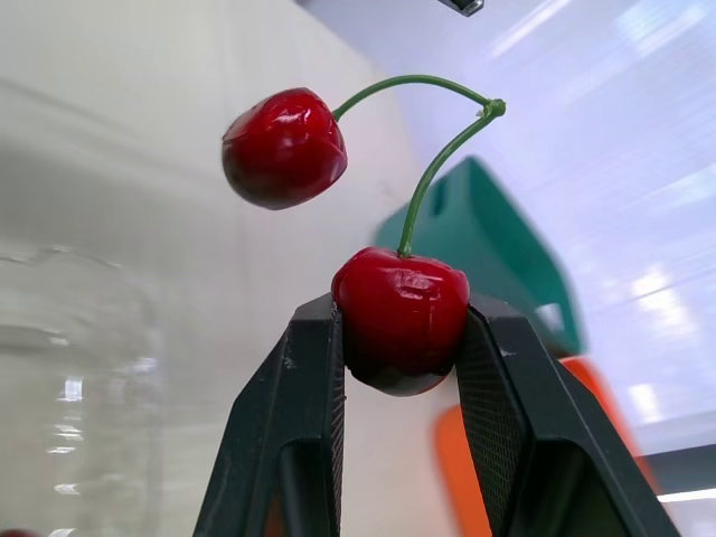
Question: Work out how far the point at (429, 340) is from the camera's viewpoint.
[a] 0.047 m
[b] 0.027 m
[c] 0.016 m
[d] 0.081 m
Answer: d

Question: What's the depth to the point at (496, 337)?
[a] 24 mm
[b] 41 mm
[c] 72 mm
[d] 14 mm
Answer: c

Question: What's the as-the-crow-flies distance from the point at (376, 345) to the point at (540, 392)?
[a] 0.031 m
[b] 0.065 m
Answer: a

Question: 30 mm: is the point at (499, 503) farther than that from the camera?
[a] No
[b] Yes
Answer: b

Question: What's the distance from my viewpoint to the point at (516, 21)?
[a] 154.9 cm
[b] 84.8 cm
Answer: b

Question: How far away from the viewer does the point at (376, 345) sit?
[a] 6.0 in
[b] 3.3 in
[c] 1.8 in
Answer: b

